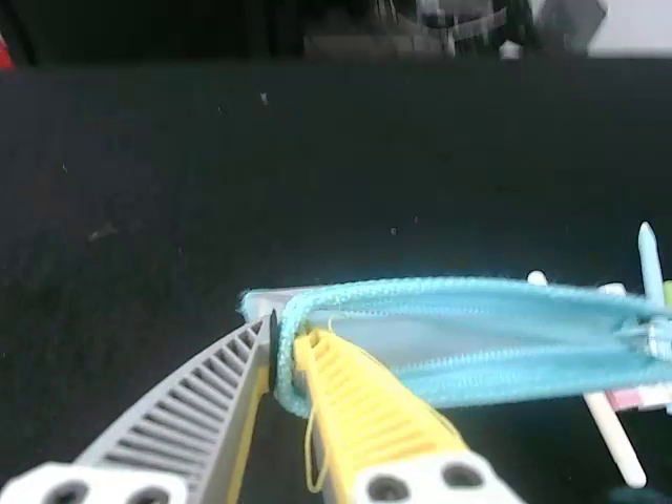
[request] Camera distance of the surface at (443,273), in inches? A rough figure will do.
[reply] 14
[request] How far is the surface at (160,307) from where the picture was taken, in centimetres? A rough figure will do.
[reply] 35
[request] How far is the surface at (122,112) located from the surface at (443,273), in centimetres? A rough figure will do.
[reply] 34
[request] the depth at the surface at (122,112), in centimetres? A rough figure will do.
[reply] 46
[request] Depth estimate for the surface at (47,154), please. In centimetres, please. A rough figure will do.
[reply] 43
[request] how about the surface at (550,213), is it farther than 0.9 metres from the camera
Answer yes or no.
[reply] no
